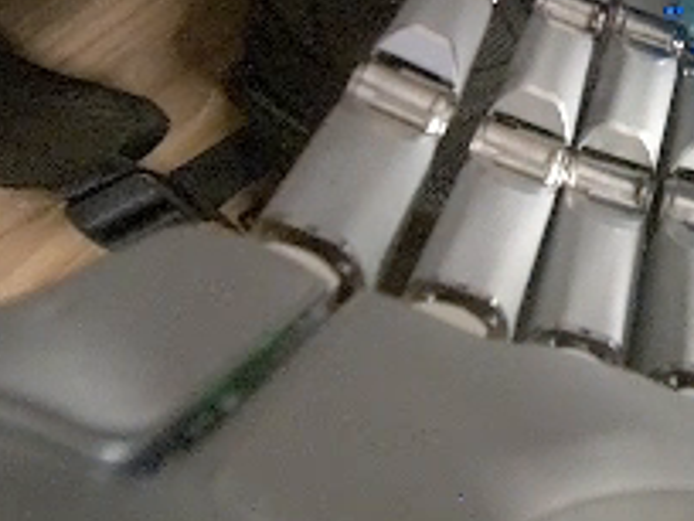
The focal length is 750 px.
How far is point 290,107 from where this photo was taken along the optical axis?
268 millimetres

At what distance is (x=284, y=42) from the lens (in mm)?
254

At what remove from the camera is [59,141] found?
0.276m

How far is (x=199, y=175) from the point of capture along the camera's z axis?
0.342 metres

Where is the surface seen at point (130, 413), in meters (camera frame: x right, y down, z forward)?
(-0.014, 0.010, 0.068)

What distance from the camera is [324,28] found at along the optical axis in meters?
0.222

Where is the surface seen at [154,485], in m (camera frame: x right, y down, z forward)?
(-0.012, 0.014, 0.065)

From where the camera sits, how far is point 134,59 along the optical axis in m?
0.308

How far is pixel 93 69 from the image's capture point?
304 mm

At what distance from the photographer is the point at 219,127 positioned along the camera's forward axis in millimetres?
345

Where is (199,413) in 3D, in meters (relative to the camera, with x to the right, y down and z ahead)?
(-0.010, 0.011, 0.070)

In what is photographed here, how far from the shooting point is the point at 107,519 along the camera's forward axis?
0.064 m
